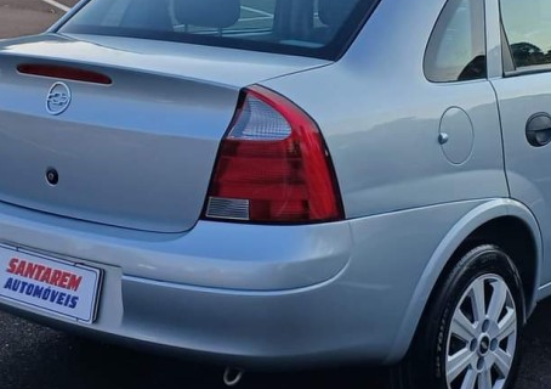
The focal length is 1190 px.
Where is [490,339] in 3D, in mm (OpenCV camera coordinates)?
(707, 477, 3877)

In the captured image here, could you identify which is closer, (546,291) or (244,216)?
(244,216)

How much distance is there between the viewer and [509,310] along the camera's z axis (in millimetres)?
3971

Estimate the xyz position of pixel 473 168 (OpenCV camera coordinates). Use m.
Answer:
(0.63, -0.08, 3.73)

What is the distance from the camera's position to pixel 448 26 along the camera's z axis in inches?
151

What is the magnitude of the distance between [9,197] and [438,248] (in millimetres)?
1346

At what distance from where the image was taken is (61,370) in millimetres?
4473

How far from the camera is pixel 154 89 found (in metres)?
3.42

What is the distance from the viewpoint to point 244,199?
3.28 metres

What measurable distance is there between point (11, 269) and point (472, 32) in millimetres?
1673

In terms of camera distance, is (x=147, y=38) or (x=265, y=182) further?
(x=147, y=38)

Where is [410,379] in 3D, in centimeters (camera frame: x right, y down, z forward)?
(42, 57, 364)

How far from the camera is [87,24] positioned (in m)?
4.31

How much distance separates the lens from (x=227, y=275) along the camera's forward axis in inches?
127

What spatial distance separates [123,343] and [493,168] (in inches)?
51.1

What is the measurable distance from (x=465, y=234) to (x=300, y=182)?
68cm

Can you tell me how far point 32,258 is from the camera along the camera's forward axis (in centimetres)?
362

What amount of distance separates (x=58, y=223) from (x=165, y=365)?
44.0 inches

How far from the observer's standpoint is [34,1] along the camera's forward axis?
1748cm

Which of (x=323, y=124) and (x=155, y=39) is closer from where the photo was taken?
(x=323, y=124)

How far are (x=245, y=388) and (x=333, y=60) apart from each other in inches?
53.7
